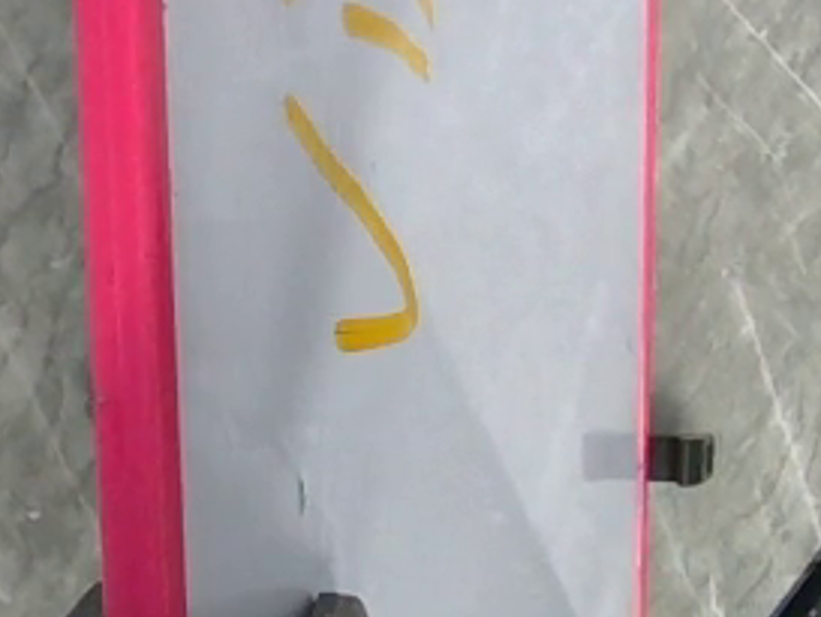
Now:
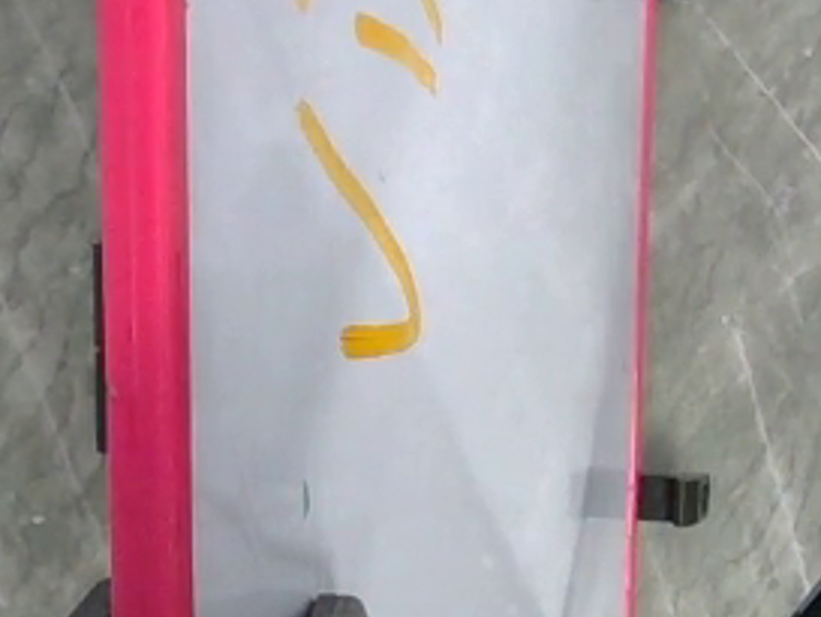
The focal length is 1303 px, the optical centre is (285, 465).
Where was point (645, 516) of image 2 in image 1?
[651, 473]
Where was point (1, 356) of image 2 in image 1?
out of view
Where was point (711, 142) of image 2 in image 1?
[702, 92]
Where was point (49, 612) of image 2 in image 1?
[51, 605]
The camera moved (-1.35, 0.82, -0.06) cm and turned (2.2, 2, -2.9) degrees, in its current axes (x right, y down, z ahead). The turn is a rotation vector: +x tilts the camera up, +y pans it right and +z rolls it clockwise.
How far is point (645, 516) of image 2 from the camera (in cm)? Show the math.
In image 1: (651, 473)
Lens distortion: small
With the camera's turn undone = (651, 473) rotated by (-2.2, -2, 2.9) degrees = (601, 540)
Shift in x = 601 - 645 = -44 px
Pixels from centre = 601 - 285 = 316 px
Depth = (focal length * move right - pixels from centre * move ahead) / shift = (1303 * (-1.35) - 316 * (-0.06)) / (-44) = (-1759.05 - (-18.96)) / (-44) = -1740.09 / (-44) = 39.5 cm
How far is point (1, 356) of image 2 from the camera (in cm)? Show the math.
In image 1: out of view, so can't triangulate
Estimated depth: about 32.0 cm
